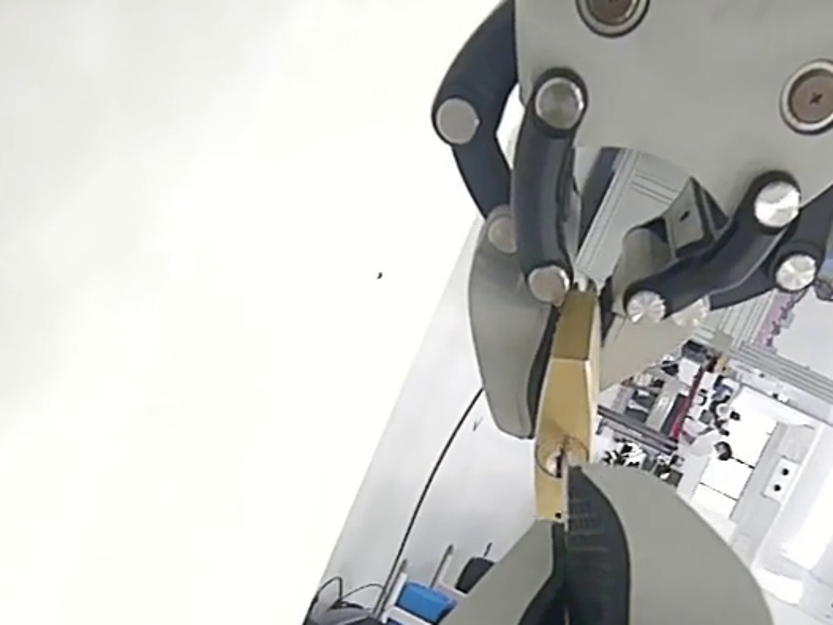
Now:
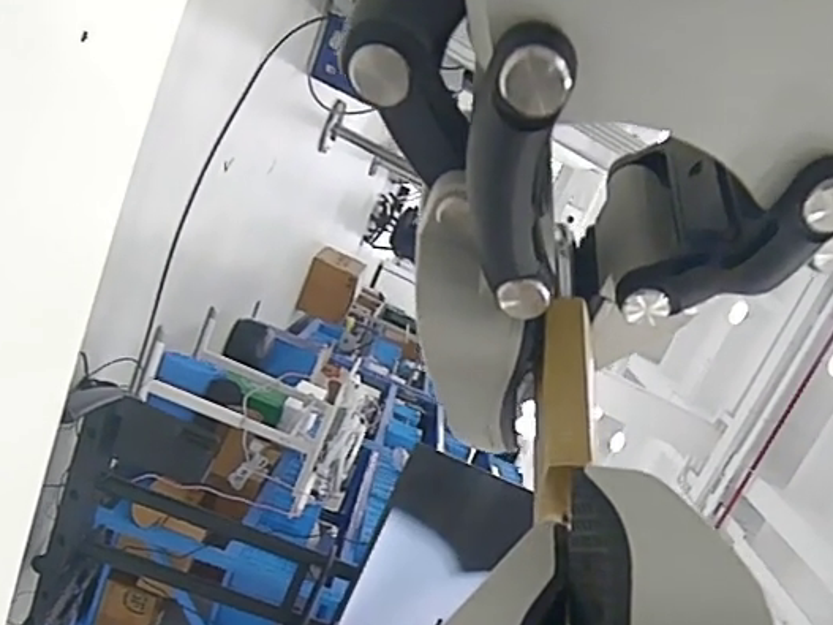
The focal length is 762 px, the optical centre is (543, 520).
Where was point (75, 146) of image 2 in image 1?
[354, 358]
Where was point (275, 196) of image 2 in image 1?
[503, 449]
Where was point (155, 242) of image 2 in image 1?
[407, 487]
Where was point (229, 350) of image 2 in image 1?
[461, 583]
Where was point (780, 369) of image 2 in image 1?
out of view
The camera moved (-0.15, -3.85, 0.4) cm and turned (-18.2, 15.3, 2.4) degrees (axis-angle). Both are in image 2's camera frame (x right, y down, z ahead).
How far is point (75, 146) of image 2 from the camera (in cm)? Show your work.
Same point in image 1: (354, 358)
Lens distortion: too large to triangulate
Depth by eye ~ 34.3 cm
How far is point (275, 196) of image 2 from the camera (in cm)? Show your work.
Same point in image 1: (503, 449)
Lens distortion: too large to triangulate
Depth by eye ~ 355.2 cm
